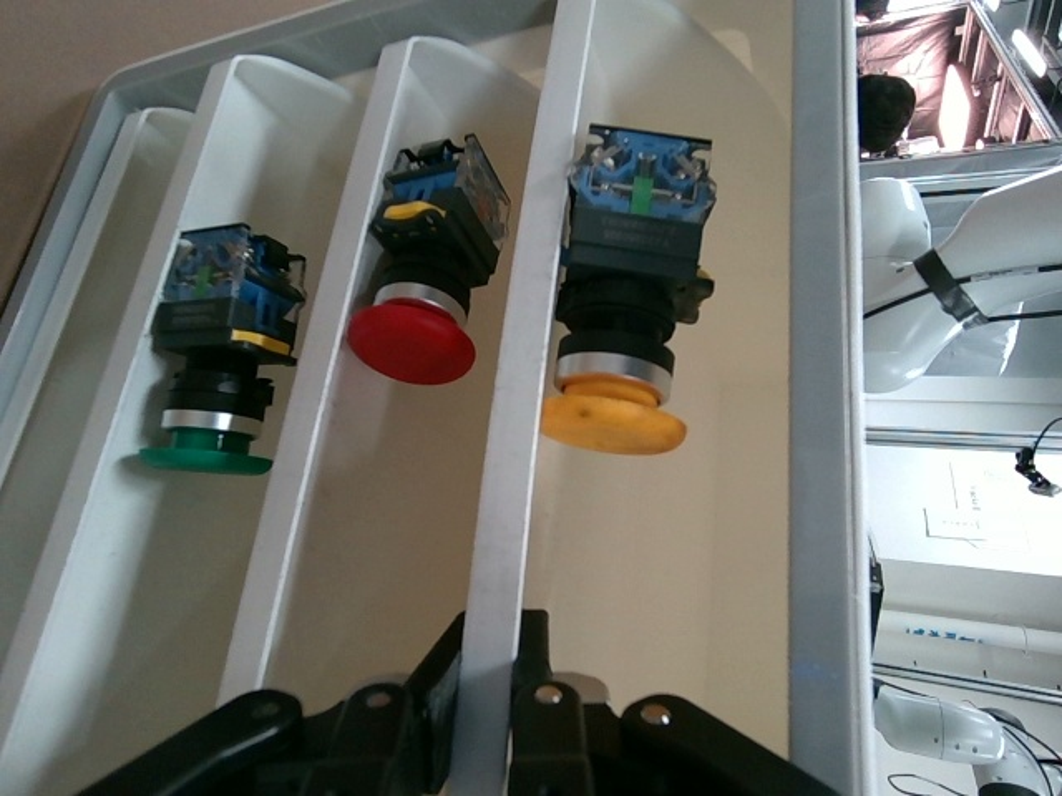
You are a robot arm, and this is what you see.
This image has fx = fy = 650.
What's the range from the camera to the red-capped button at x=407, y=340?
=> 18.7 cm
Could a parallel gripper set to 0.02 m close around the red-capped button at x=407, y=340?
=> nope
